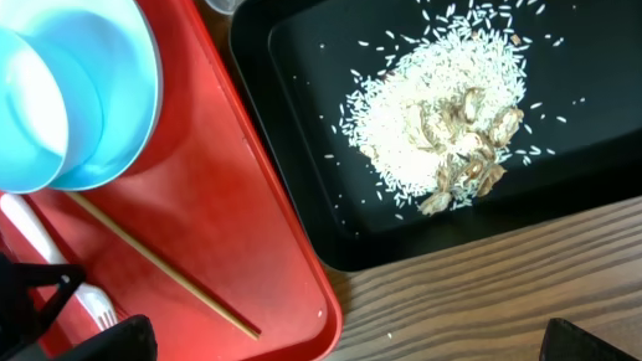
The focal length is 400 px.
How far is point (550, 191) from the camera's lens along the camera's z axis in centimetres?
26.0

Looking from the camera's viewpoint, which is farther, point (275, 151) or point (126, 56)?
point (126, 56)

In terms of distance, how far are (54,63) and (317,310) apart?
0.263m

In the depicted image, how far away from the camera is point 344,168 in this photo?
0.970ft

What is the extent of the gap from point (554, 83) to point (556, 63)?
0.012 m

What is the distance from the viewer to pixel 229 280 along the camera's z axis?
34.5cm

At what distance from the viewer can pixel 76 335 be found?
1.329ft

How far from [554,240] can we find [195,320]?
30.3 cm

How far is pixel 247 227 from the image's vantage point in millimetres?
328

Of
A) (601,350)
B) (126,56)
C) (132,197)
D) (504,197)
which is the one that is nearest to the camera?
(601,350)

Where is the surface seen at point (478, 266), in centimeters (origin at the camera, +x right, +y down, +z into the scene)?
(11.7, 6.3, 28.9)

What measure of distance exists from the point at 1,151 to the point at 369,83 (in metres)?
0.298

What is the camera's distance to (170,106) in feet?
1.043

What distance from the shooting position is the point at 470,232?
26.2 centimetres

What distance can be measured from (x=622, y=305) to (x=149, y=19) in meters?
0.400

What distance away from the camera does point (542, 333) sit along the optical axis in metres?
0.289

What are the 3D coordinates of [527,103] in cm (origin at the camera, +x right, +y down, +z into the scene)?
(13.4, -5.0, 25.3)

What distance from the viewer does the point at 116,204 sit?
1.158ft

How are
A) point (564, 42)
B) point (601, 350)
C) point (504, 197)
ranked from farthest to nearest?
1. point (504, 197)
2. point (564, 42)
3. point (601, 350)

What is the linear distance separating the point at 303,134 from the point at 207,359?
0.230 metres

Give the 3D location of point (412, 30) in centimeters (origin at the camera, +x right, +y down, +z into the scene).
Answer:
(6.0, -9.8, 26.0)

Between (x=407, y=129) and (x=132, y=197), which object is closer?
(x=407, y=129)

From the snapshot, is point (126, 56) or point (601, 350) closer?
point (601, 350)
